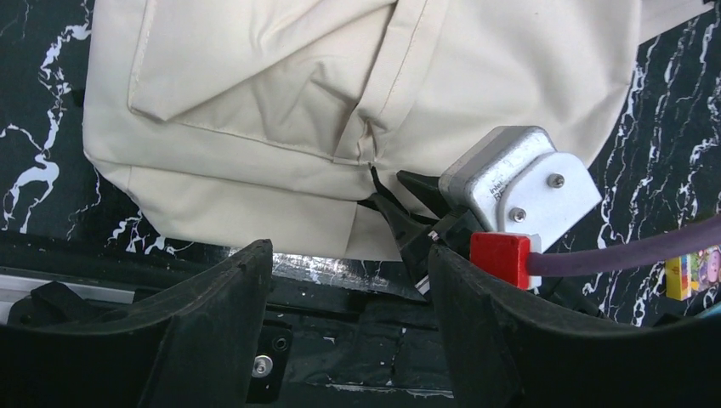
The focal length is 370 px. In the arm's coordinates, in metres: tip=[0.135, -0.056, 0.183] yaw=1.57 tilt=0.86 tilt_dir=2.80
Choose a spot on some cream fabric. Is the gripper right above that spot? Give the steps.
Cream fabric: at (253, 95)
Going straight down, the gripper lands at: (282, 215)
Error right in the picture ≈ -0.024 m
Error up in the picture ≈ 0.083 m
Picture right, in the arm's axes = (cos(yaw), sin(yaw)) = (cos(1.57), sin(1.57)) = (0.001, 1.000)
Picture up, in the arm's axes = (-sin(yaw), cos(yaw)) = (-1.000, 0.001)
Move = error right * picture right + error up * picture up = -0.024 * (0.001, 1.000) + 0.083 * (-1.000, 0.001) = (-0.083, -0.024) m
New position = tip + move = (0.135, -0.056) + (-0.083, -0.024) = (0.052, -0.080) m
Distance to move = sqrt((-0.083)^2 + (-0.024)^2) = 0.086 m
Lined up (within 0.02 m)? 0.086 >= 0.02, so no
